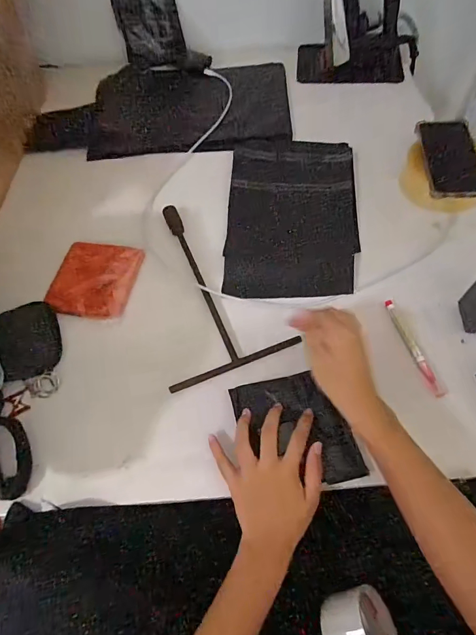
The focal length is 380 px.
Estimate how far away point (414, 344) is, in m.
0.48
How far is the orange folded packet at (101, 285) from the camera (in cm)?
56.2
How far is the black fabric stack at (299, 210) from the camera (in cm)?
60.3
